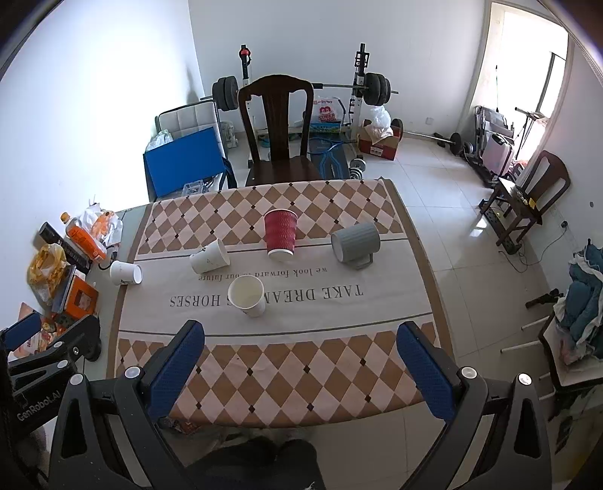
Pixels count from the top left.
The red cup at column 279, row 222 measures 2.9 inches across.
The longest side of the red cup at column 279, row 222 is approximately 5.2 inches.
From the look of it, the white paper cup at column 245, row 291 is 19.1 inches from the camera.
